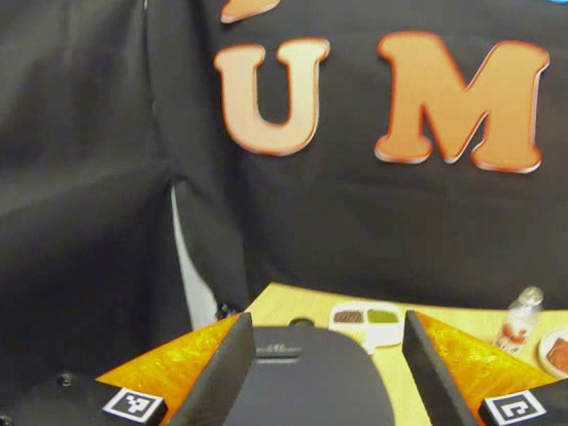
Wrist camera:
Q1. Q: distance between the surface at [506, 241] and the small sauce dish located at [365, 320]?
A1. 37.3 centimeters.

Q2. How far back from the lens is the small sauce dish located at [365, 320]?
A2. 67.5 centimeters.

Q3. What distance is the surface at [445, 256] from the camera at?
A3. 68.6 centimeters.

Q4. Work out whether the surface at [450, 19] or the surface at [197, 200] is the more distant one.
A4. The surface at [197, 200].

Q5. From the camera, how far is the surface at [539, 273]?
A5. 58.5 centimeters.

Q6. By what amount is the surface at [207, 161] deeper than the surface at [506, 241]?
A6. 42.1 centimeters.

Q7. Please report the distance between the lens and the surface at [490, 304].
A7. 66.7 centimeters.

